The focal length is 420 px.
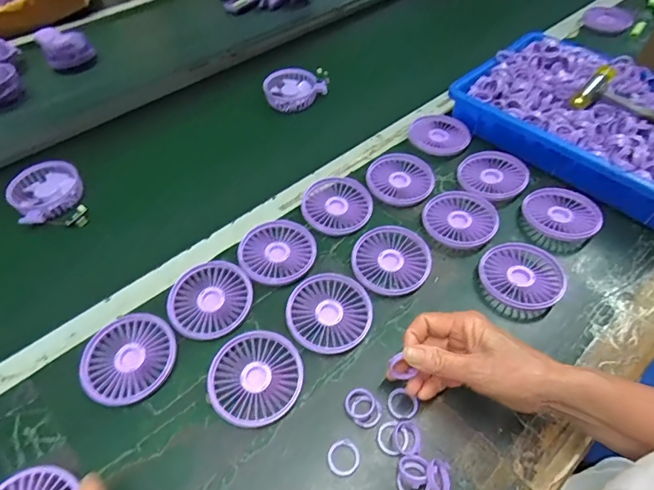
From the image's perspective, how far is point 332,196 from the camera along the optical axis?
54.9cm

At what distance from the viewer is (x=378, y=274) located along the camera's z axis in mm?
476

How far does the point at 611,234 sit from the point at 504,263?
5.97 inches

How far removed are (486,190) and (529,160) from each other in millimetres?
88

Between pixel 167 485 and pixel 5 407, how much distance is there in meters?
0.18

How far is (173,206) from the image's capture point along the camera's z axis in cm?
103.9

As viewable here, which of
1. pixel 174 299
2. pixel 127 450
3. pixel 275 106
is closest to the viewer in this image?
pixel 127 450

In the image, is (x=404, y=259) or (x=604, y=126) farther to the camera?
(x=604, y=126)

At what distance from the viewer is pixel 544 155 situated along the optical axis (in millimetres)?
552

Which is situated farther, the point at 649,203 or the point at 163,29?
the point at 163,29

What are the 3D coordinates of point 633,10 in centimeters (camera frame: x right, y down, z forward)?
(63.5, -48.5, 87.0)

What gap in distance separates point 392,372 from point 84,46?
87.7 centimetres

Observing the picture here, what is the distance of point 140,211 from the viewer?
3.204 feet

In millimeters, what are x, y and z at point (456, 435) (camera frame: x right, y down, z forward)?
(118, 173, 382)

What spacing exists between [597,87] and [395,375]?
466 mm

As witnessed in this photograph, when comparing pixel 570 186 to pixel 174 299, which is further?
pixel 570 186

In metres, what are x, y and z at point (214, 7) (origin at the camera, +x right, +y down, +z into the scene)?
(-0.301, -0.632, 1.120)

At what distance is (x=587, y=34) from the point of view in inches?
32.24

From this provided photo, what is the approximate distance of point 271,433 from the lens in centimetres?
38.4

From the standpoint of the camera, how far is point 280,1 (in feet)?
3.23

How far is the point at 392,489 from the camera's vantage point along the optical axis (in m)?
0.36

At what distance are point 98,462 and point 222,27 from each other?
114.3 centimetres

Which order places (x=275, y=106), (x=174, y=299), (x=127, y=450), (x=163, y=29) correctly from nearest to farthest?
(x=127, y=450) → (x=174, y=299) → (x=275, y=106) → (x=163, y=29)
